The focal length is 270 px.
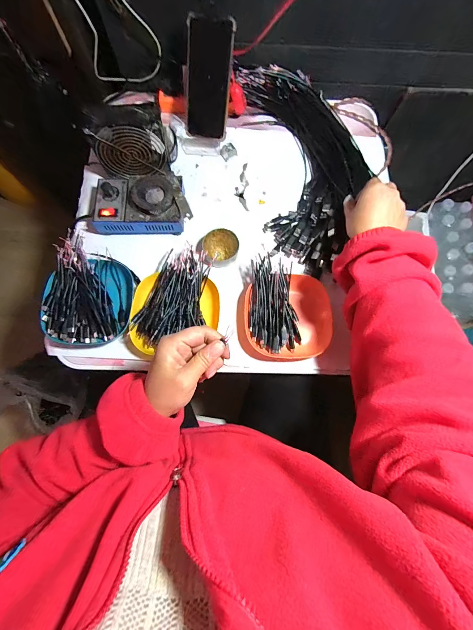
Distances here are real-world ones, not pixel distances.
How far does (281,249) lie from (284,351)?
0.614 feet

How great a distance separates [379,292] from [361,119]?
1.527 ft

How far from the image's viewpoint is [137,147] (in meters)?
0.464

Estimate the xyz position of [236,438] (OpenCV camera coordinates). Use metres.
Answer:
(0.000, 0.158, 0.349)

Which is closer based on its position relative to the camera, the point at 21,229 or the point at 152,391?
the point at 152,391

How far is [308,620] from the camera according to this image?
16.1 cm

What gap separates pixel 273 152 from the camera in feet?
1.819

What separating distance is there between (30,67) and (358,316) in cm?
77.6

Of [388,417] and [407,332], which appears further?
[407,332]

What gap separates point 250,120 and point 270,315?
43.7 cm

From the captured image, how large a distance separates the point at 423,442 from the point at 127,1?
742mm

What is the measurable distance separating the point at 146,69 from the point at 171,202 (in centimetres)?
31.8

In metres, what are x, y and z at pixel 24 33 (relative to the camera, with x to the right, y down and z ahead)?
(-0.382, -0.507, 0.492)

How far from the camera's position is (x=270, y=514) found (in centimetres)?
23.7

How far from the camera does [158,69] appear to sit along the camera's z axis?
54.0cm

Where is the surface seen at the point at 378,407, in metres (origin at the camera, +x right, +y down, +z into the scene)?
(0.144, 0.094, 0.279)

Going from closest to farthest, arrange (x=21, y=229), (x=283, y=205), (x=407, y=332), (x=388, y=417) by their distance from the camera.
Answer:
(x=388, y=417)
(x=407, y=332)
(x=283, y=205)
(x=21, y=229)

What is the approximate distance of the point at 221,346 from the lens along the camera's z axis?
0.305 meters

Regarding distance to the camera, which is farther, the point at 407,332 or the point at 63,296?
the point at 63,296

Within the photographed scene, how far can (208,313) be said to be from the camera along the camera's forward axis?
459mm

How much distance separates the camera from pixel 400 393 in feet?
0.887

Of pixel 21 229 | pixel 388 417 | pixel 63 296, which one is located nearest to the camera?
pixel 388 417

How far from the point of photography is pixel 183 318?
433mm
